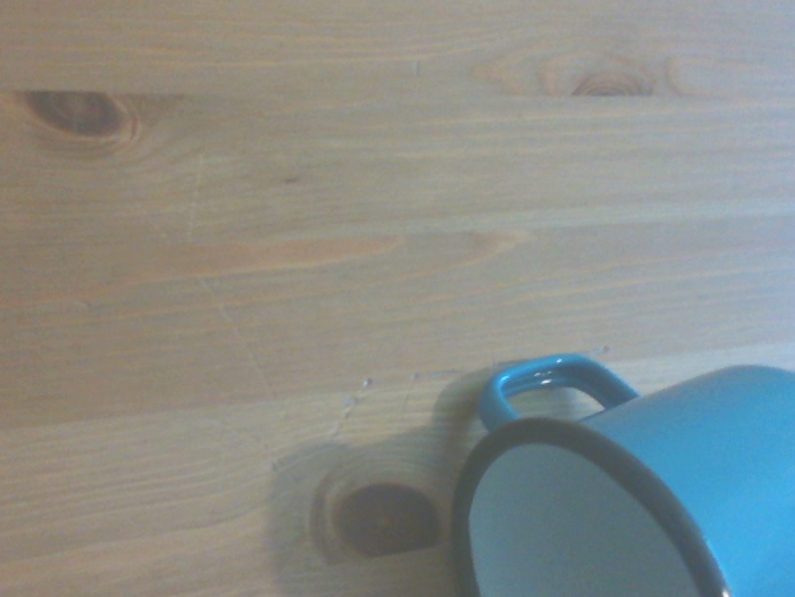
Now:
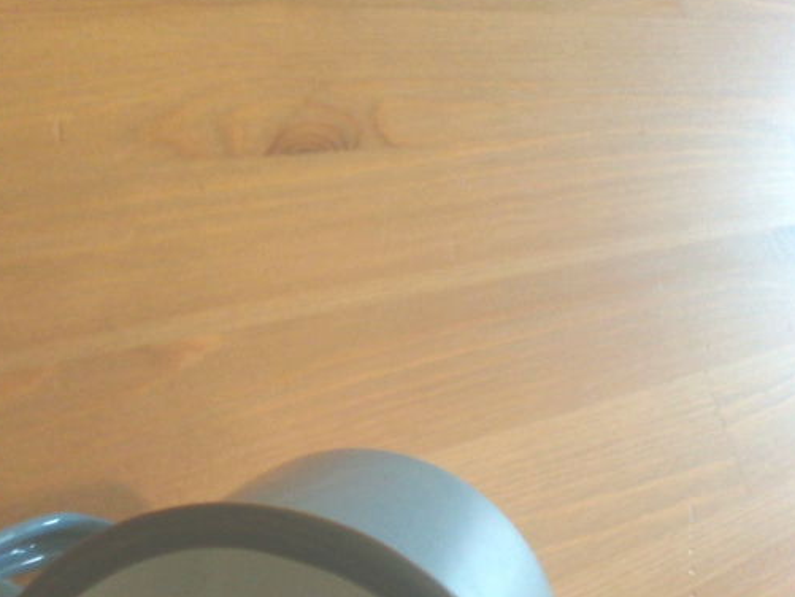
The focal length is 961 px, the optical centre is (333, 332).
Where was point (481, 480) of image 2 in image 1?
hidden
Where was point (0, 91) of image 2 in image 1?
[377, 35]
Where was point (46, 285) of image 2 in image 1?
[402, 178]
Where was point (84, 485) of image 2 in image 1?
[422, 327]
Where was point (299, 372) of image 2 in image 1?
[590, 268]
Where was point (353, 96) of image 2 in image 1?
[647, 52]
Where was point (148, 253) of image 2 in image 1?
[476, 162]
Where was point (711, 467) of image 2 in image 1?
out of view
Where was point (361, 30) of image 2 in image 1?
[657, 0]
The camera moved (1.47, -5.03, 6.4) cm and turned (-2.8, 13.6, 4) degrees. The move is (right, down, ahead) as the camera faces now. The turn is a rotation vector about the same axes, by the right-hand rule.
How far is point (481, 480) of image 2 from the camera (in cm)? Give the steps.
In image 1: hidden, so can't triangulate
Estimated depth ≈ 28.0 cm
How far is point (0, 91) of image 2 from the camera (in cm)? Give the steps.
In image 1: (377, 35)
Lens distortion: small
Without the rotation = (377, 35) rotated by (2.8, -13.6, -4) degrees = (122, -18)
Disparity in x = 122 - 0 = 122 px
Pixels from centre = 122 - 333 = -211 px
Depth = (focal length × move right - pixels from centre × move ahead) / disparity = (961 × 1.47 - (-211) × 6.4) / 122 = (1412.67 - (-1350.4)) / 122 = 2763.07 / 122 = 22.6 cm
